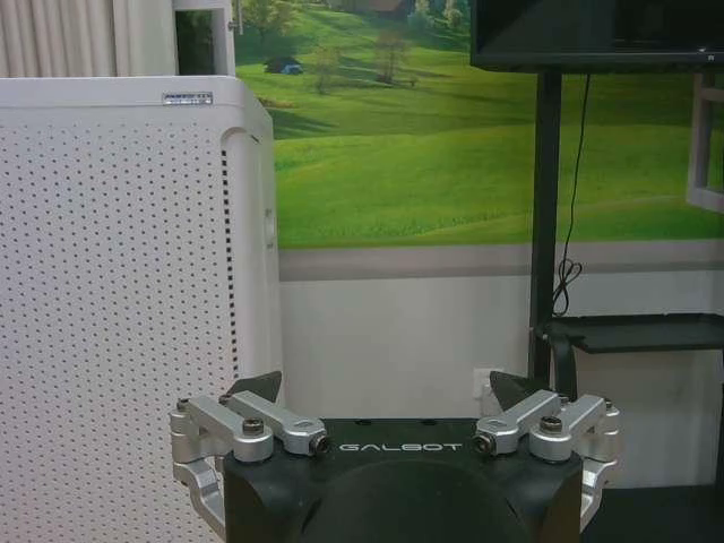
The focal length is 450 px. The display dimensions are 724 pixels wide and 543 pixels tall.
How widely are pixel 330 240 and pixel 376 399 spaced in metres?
0.451

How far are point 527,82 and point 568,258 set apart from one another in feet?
1.508

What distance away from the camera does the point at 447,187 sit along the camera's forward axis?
1140 millimetres

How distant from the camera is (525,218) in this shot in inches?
45.34

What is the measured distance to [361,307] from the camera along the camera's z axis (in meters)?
1.184

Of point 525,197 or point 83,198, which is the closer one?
point 83,198

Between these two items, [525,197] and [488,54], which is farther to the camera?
[525,197]

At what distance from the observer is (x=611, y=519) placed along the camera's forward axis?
3.623ft

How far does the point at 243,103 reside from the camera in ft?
2.109

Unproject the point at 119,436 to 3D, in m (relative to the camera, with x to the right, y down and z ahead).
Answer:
(-0.375, 0.243, 0.681)

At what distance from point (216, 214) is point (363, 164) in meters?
0.571

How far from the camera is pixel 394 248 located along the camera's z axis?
3.811 ft

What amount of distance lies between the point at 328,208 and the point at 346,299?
0.240 m

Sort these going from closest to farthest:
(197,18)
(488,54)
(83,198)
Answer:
(83,198)
(488,54)
(197,18)

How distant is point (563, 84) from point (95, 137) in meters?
1.032

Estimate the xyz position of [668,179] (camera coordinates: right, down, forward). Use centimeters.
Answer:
(78.1, -25.4, 113.7)

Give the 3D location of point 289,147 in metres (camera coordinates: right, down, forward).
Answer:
(-0.188, -0.329, 1.124)

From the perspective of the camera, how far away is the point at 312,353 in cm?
120.1

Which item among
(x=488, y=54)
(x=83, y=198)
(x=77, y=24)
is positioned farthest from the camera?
(x=77, y=24)

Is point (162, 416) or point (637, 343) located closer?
point (162, 416)

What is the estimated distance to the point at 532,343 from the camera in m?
1.070

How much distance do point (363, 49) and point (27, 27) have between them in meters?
0.725

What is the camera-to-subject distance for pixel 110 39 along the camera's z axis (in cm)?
94.8
